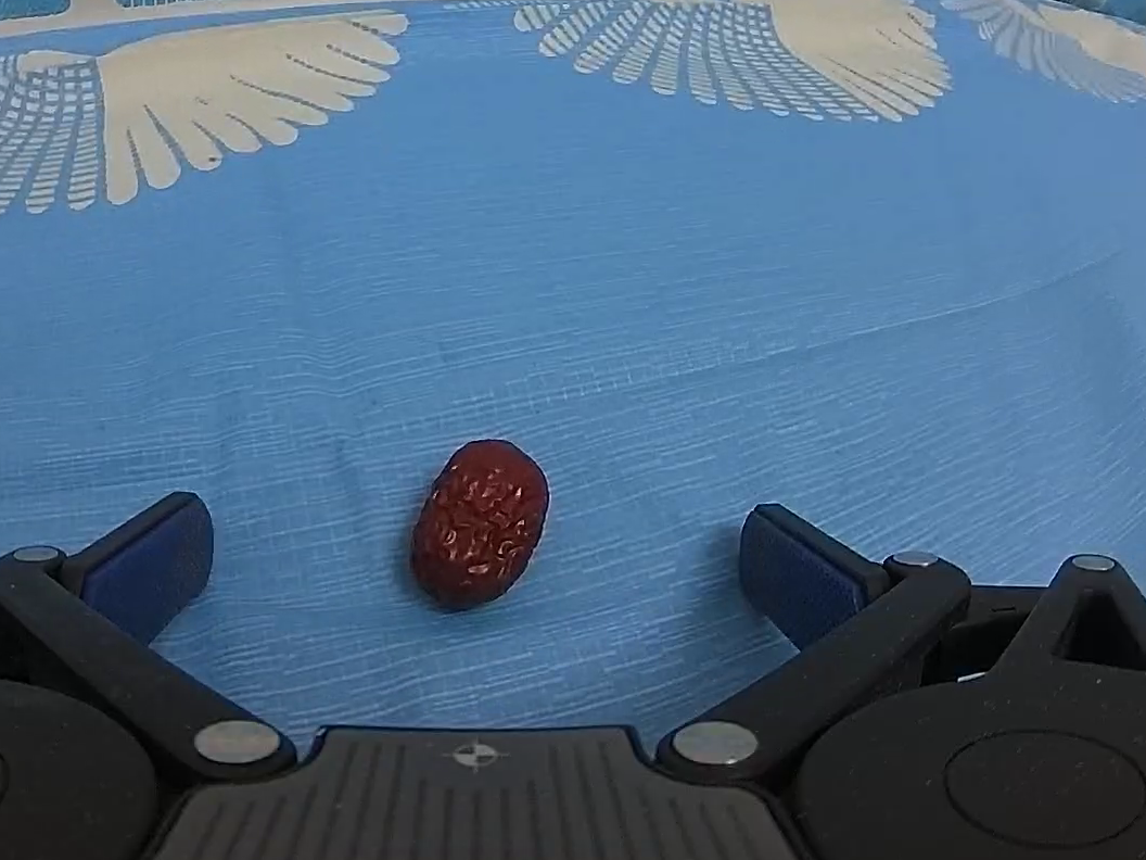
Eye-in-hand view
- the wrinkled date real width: 21 millimeters
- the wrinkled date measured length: 32 millimeters
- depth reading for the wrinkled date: 138 millimeters
